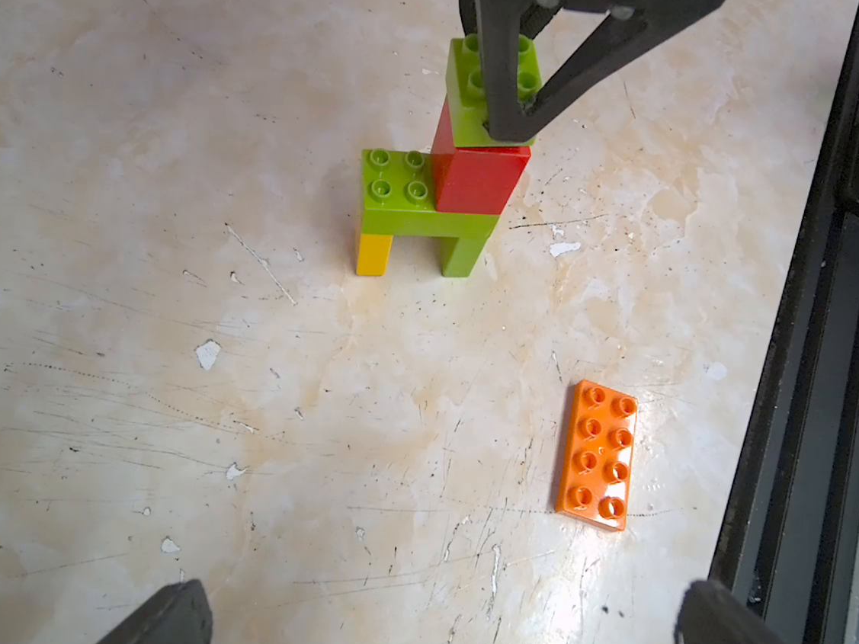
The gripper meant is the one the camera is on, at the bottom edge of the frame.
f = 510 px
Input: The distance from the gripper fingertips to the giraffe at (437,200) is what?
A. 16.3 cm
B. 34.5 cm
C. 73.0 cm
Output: A
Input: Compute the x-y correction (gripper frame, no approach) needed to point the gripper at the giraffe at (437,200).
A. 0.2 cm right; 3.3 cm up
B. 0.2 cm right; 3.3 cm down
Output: A
